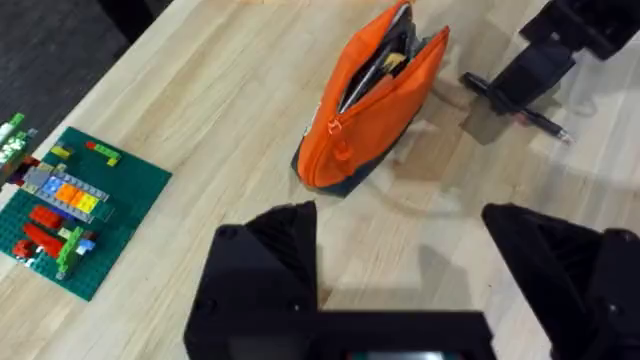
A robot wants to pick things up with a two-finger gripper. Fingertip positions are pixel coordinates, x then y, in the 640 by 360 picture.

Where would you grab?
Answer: [[97, 163], [116, 143]]

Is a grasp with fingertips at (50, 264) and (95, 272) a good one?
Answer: Yes

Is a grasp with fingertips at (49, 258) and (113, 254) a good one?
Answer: No

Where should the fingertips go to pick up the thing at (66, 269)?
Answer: [[53, 281], [108, 232]]

